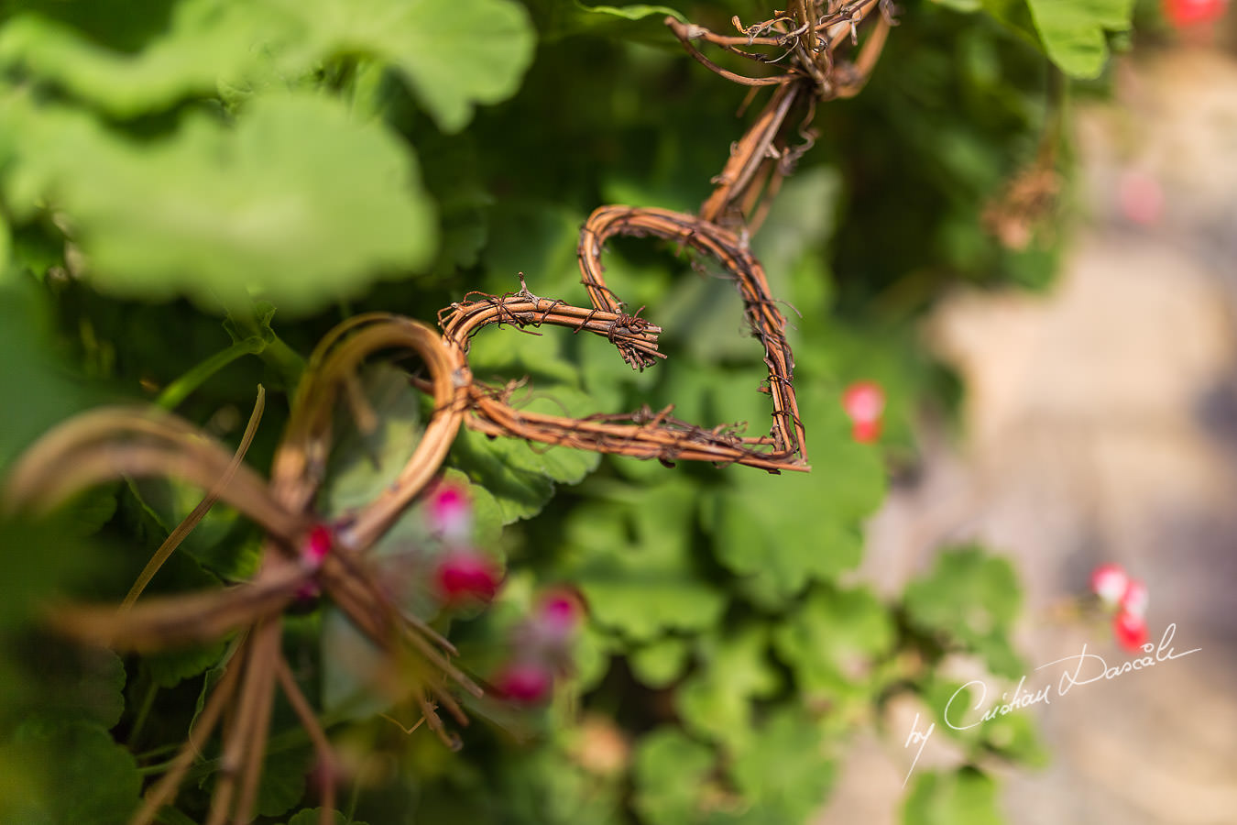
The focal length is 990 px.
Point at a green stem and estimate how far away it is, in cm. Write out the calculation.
Location: (207, 371)
Edges: (156, 403), (260, 338)
Size in the image = √((260 − 156)² + (403 − 338)²) = 123 px
Actual size ≈ 3.0 cm
Distance = focal length × actual size / size in the image = 990 × 3.0 / 123 = 24.1 cm
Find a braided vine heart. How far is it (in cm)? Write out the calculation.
Location: (637, 355)
Edges: (439, 323), (791, 378)
Size in the image = √((791 − 439)² + (378 − 323)²) = 356 px
Actual size ≈ 7.8 cm
Distance = focal length × actual size / size in the image = 990 × 7.8 / 356 = 21.7 cm
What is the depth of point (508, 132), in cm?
34.3
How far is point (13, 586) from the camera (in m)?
0.16
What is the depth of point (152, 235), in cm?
15.8
